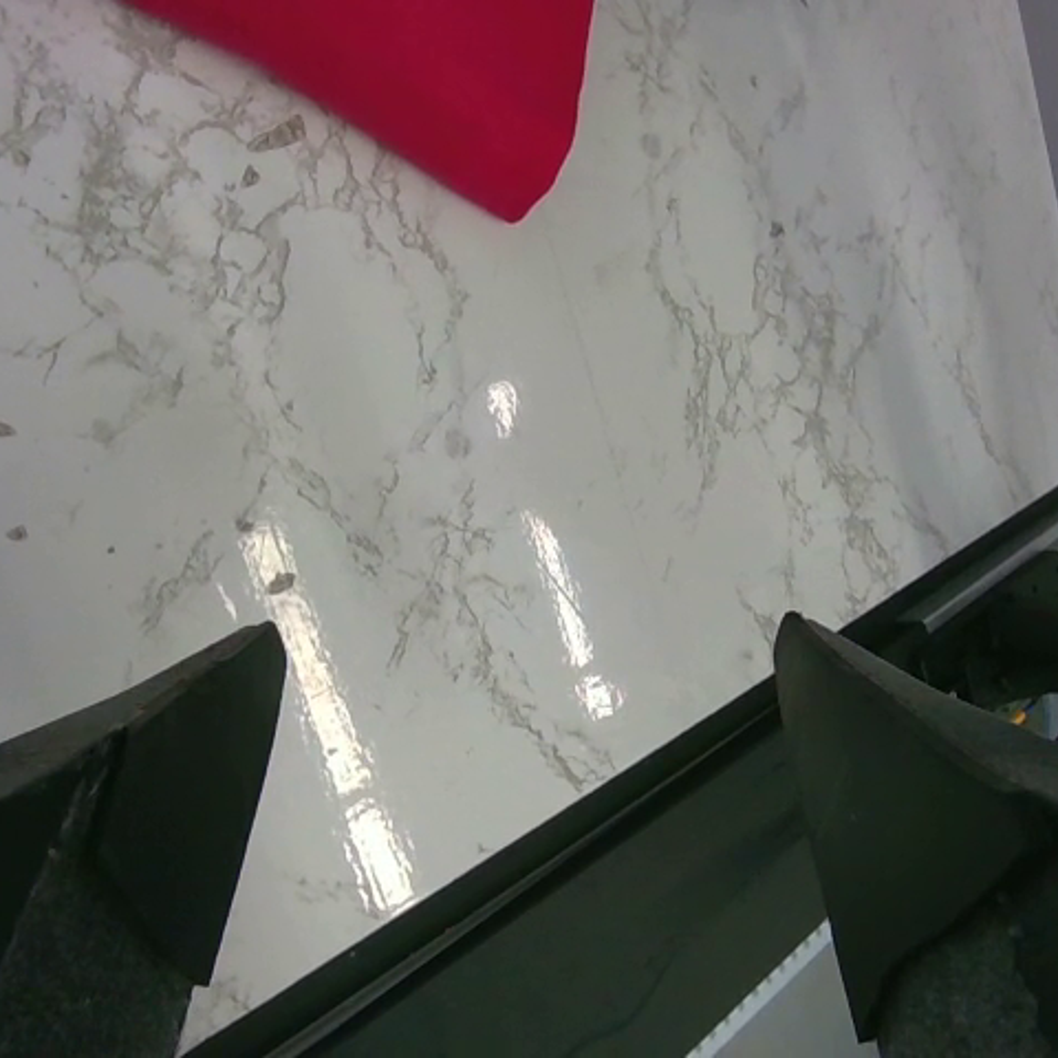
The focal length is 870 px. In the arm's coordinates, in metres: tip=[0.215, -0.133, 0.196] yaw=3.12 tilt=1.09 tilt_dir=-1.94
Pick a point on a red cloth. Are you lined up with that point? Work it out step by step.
Red cloth: at (466, 87)
Where the gripper would land if it went straight down: (243, 633)
Offset right in the image ≈ 0.073 m
Offset up in the image ≈ 0.216 m
Image right, in the arm's axes = (cos(yaw), sin(yaw)) = (cos(3.12), sin(3.12)) = (-1.000, 0.022)
Image up, in the arm's axes = (-sin(yaw), cos(yaw)) = (-0.022, -1.000)
Move = offset right × image right + offset up × image up = 0.073 × (-1.000, 0.022) + 0.216 × (-0.022, -1.000) = (-0.078, -0.214) m
New position = tip + move = (0.215, -0.133) + (-0.078, -0.214) = (0.137, -0.347) m
Length of the move = √((-0.078)² + (-0.214)²) = 0.228 m
Lined up (within 0.02 m)? 0.228 ≥ 0.02, so no
